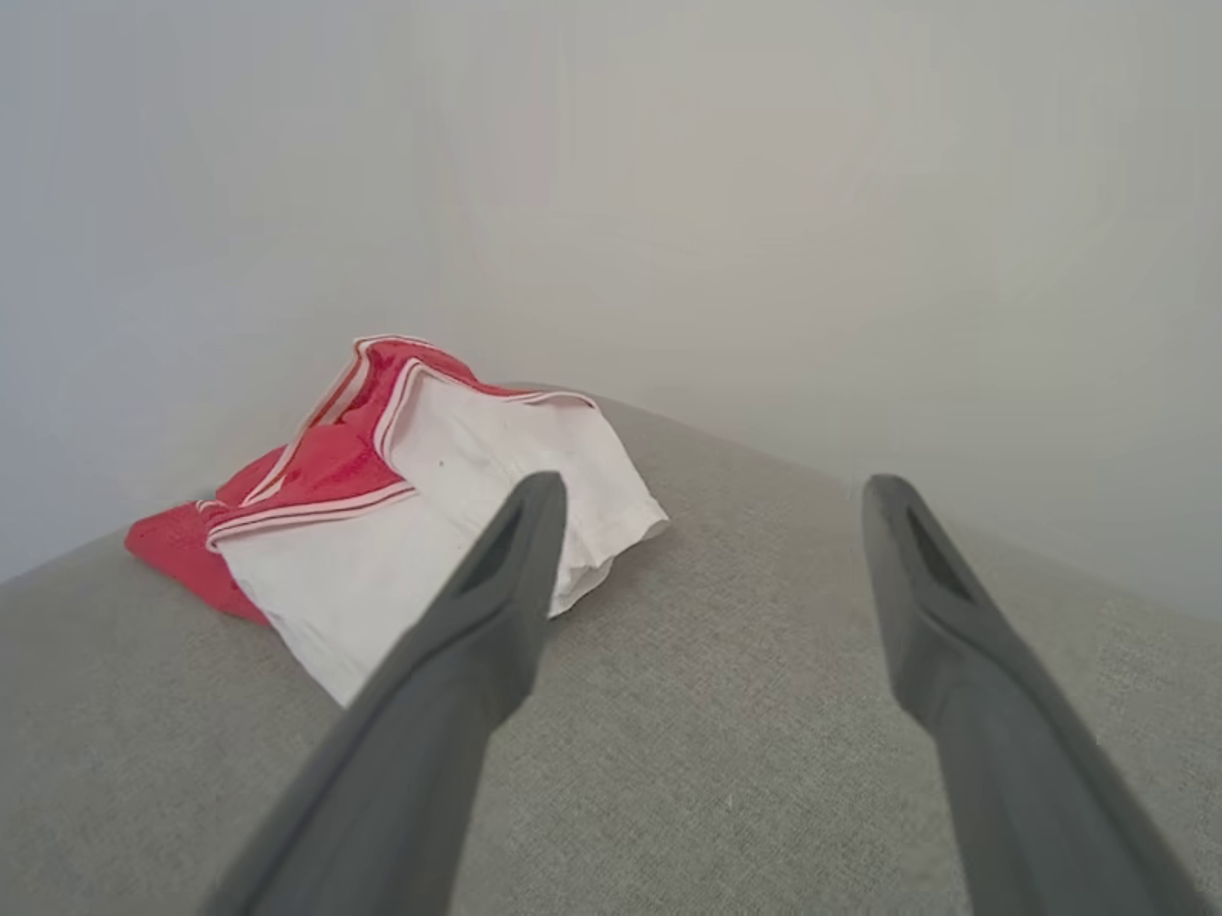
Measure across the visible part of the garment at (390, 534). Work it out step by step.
Actual size ~ 16.4 cm
Endpoints: (276, 628), (564, 393)
Size in pixels = sqrt((564 - 276)**2 + (628 - 393)**2) = 372 px
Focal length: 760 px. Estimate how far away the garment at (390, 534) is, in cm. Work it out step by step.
Distance from the camera = focal length * actual size / size in pixels = 760 * 16.4 / 372 = 33.5 cm
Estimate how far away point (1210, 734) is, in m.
0.233
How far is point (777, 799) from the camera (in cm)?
22.8
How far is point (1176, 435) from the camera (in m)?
0.452
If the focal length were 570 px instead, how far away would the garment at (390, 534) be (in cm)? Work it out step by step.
Distance from the camera = focal length * actual size / size in pixels = 570 * 16.4 / 372 = 25.1 cm
